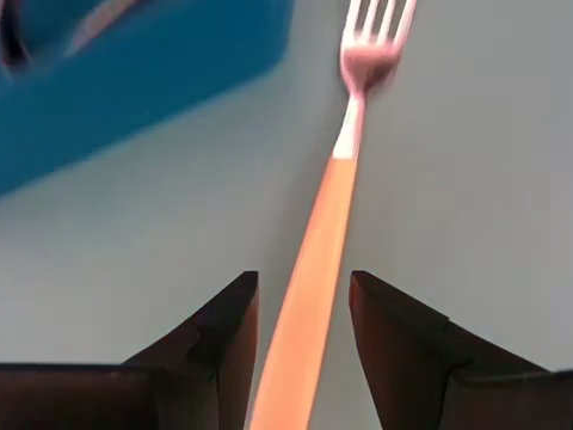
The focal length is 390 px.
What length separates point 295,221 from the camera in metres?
0.149

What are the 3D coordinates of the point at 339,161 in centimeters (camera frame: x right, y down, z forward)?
(2.0, -2.0, 14.7)

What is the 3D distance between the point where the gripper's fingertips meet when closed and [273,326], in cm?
4.2

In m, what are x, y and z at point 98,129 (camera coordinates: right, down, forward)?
(-0.068, -0.031, 0.135)

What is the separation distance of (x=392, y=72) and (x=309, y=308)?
9.6cm

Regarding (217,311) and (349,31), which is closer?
(217,311)

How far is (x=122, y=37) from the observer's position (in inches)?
3.73

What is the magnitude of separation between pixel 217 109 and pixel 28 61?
75 mm

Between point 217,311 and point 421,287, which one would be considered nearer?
point 217,311

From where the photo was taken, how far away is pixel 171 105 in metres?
0.143

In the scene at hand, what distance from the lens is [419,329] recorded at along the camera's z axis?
2.83 inches

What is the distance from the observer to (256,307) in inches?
3.50

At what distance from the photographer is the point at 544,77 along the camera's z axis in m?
0.150

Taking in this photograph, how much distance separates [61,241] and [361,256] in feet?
0.392

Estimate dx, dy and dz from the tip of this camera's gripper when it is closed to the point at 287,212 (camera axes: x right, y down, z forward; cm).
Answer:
(-0.5, -2.1, 3.9)

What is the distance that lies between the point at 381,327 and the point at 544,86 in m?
0.125

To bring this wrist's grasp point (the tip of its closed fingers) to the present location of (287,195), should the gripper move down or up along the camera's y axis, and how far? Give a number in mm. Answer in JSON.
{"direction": "up", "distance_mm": 28}

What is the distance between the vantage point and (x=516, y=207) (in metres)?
0.145

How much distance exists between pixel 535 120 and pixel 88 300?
18.5 centimetres

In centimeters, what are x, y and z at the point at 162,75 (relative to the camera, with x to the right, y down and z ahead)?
(-3.9, -4.4, 12.0)

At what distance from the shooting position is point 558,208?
0.474 ft

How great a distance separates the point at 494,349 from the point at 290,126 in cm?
10.9

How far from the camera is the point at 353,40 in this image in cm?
15.5

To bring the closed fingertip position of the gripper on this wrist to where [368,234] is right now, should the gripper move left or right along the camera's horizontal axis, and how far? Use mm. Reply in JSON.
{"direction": "right", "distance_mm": 26}

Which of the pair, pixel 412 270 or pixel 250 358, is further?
pixel 412 270
